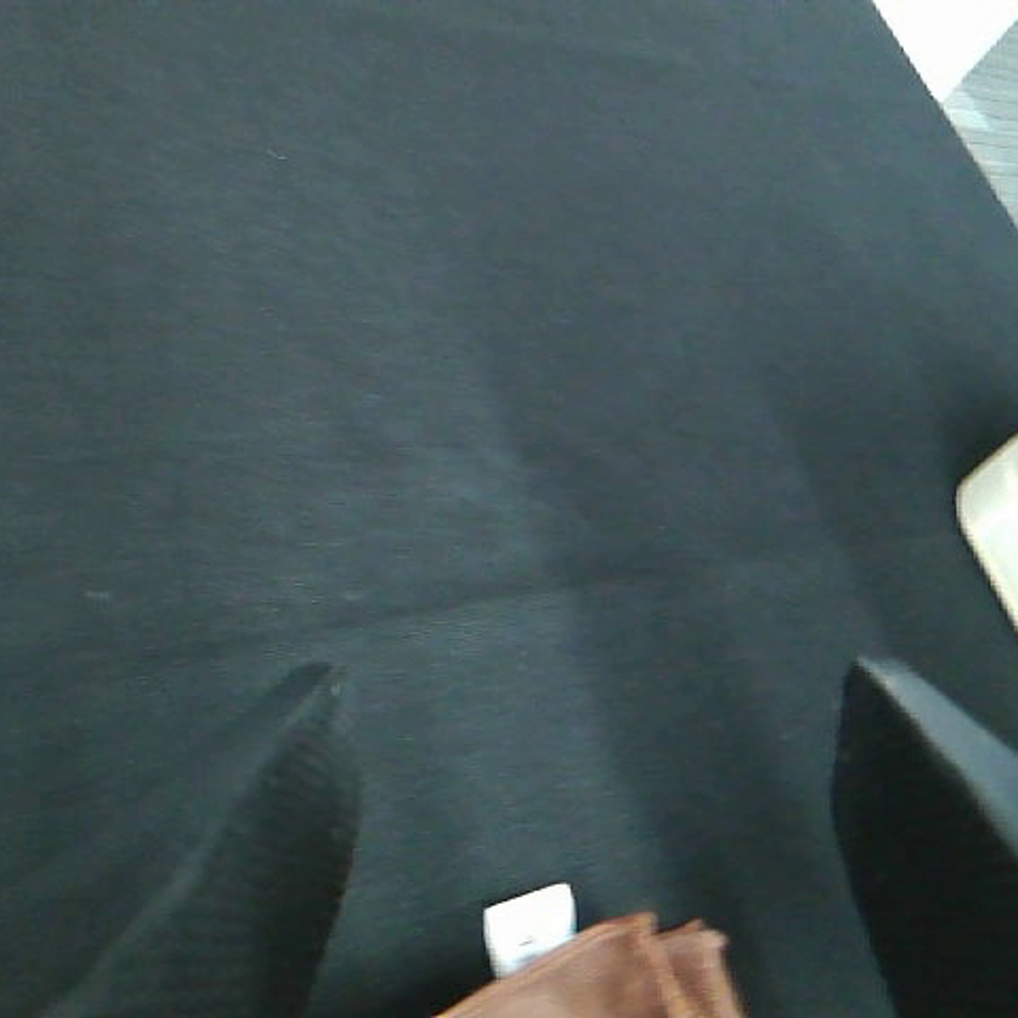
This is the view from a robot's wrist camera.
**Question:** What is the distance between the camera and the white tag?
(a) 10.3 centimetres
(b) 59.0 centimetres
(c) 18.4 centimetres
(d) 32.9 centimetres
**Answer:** (d)

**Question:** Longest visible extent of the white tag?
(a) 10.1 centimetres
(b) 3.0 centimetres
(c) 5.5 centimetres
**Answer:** (b)

